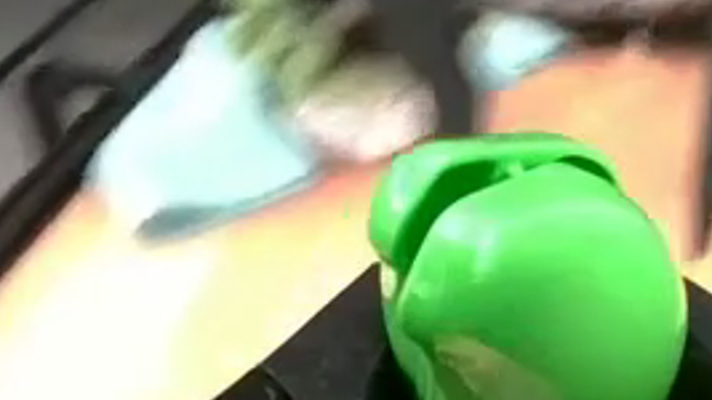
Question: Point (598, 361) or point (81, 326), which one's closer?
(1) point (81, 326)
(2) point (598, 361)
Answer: (2) point (598, 361)

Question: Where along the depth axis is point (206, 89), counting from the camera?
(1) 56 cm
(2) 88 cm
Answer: (1) 56 cm

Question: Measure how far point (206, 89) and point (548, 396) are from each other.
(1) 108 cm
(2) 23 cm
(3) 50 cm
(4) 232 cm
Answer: (3) 50 cm

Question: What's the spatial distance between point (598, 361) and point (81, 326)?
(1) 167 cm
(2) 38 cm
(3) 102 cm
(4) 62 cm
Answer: (2) 38 cm

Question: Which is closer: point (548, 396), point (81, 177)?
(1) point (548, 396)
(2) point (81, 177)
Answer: (1) point (548, 396)

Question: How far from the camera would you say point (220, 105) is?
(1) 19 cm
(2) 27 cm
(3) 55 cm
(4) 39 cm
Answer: (3) 55 cm

